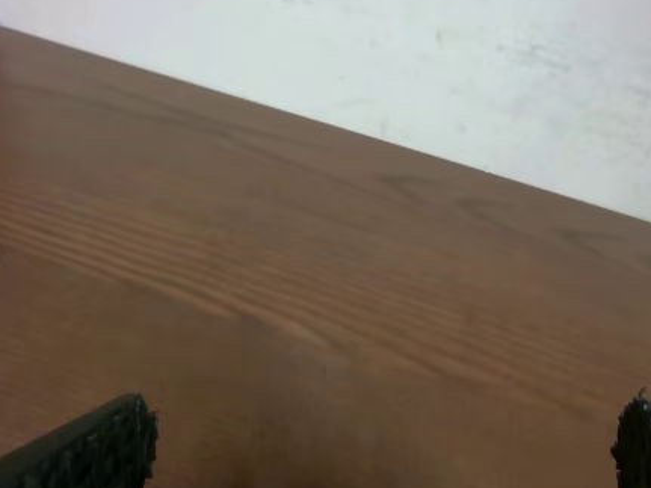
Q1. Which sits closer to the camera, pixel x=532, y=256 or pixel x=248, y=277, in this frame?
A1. pixel x=248, y=277

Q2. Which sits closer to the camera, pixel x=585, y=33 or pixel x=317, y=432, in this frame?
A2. pixel x=317, y=432

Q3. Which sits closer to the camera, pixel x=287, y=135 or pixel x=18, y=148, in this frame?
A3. pixel x=18, y=148

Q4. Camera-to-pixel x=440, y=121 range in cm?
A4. about 57.7 cm

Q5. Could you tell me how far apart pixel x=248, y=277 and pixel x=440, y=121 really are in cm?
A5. about 33.5 cm

